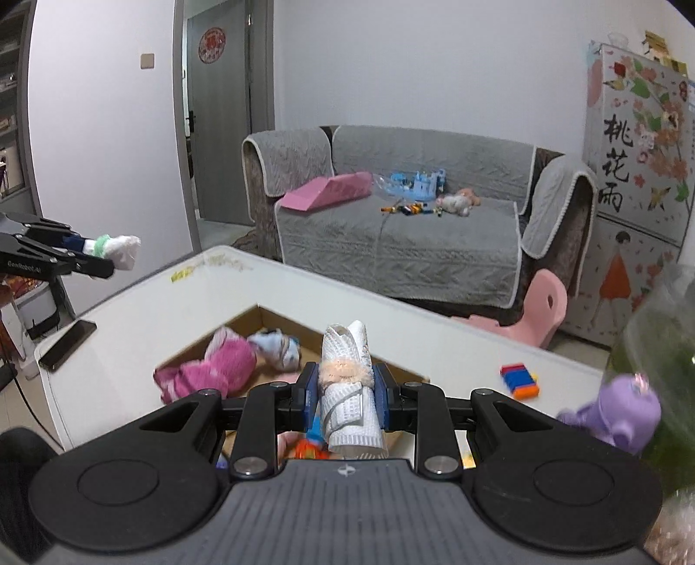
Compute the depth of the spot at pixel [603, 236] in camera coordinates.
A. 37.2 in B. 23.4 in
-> A.
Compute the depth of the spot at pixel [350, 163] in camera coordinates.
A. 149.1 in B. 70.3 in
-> B.
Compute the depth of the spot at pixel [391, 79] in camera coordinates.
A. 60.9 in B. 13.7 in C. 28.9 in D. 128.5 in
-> A.
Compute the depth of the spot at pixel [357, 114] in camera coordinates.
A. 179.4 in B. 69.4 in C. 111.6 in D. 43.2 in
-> B.
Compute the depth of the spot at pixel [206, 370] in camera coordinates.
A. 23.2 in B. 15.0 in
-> B.
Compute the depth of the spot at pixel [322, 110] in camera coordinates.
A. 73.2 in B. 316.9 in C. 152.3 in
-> A.
